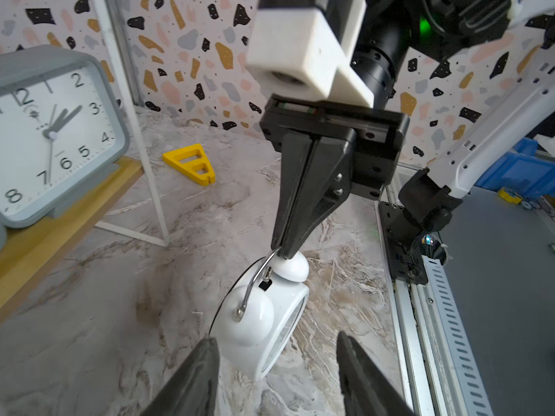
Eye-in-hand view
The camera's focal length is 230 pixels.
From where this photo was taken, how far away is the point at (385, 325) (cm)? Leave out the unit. 37.2
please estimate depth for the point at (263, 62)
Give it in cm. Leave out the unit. 9.9
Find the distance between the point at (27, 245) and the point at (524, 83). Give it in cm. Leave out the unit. 58.8
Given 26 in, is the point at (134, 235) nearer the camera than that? Yes.
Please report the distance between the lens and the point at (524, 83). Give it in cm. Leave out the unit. 31.8
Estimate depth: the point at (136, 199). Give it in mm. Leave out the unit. 456
